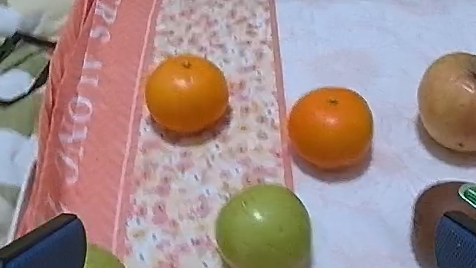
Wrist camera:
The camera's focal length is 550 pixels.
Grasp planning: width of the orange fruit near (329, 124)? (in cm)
5.5 cm
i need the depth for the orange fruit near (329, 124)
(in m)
0.346 m
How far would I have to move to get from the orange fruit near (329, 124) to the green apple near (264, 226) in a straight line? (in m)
0.090 m
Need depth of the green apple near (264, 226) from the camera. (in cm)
28.6 cm
